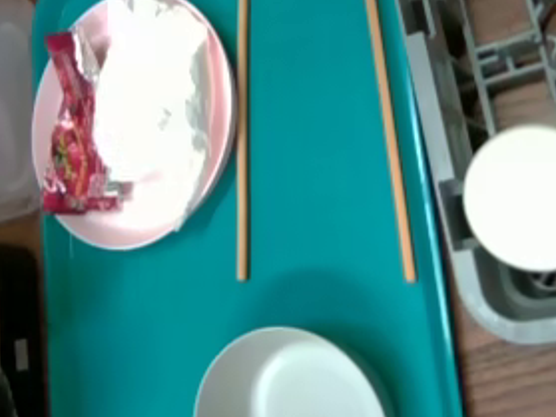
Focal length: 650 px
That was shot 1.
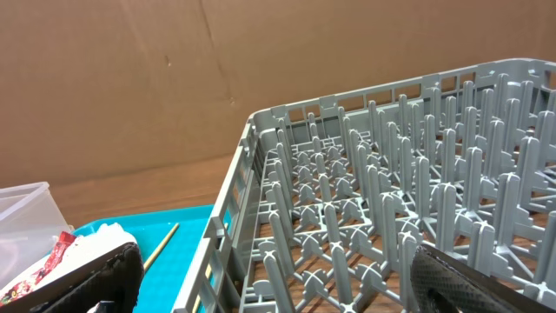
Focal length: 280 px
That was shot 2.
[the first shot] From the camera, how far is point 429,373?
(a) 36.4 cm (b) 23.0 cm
a
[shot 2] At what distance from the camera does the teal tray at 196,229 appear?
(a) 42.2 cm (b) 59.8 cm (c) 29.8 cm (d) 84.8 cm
a
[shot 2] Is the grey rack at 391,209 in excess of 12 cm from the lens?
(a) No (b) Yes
b
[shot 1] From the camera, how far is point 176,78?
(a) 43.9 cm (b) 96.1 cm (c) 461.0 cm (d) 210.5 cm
a
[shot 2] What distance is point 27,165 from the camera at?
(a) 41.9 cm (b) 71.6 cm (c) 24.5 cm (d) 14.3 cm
b
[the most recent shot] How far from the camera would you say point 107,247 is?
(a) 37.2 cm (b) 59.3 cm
a
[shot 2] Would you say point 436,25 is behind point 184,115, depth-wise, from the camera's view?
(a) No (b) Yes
a
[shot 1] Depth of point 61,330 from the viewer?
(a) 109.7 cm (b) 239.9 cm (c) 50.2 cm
c
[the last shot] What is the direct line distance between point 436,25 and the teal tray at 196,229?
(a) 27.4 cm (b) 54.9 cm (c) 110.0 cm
b
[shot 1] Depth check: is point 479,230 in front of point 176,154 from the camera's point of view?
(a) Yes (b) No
a
